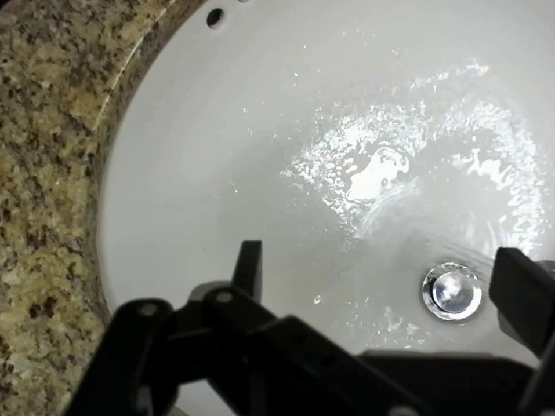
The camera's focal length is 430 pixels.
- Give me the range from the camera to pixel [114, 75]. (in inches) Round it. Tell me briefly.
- 12 in.
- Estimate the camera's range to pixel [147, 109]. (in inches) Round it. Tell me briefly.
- Roughly 12 in from the viewpoint.
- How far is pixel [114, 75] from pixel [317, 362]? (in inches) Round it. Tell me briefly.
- 11 in
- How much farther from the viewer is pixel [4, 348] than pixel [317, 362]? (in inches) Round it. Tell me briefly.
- About 8 in further away.
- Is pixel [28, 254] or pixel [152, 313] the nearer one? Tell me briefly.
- Pixel [152, 313], I think.
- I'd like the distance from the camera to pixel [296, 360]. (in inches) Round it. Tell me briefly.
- Maybe 3 in.
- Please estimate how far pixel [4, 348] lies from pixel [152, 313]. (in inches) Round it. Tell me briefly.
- 10 in or so.
